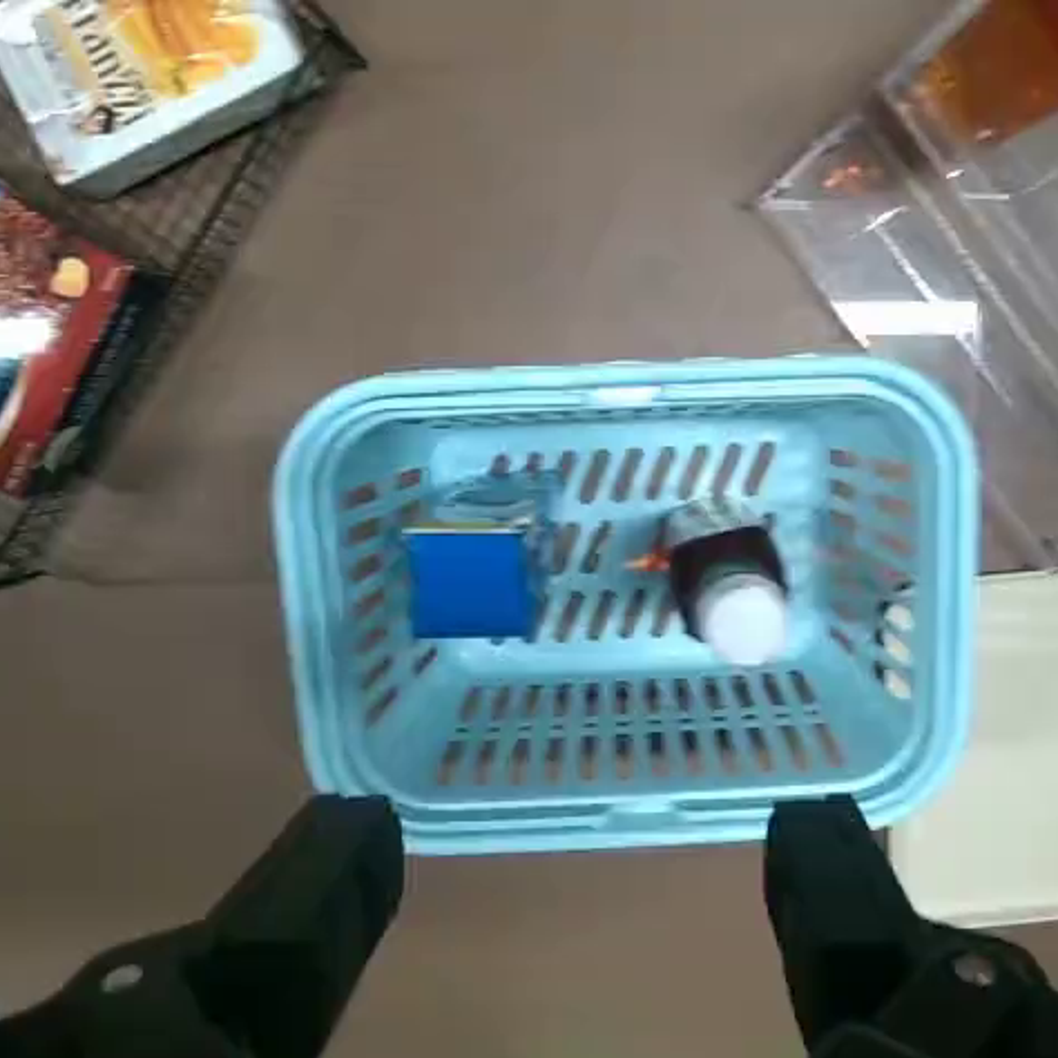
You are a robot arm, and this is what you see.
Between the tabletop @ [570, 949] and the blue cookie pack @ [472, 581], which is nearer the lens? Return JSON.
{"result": "blue cookie pack"}
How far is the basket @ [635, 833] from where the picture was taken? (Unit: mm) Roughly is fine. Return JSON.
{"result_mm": 422}
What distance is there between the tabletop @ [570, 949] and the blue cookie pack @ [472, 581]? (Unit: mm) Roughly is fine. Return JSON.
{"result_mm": 370}
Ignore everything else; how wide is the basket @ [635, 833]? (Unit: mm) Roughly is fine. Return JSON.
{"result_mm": 323}
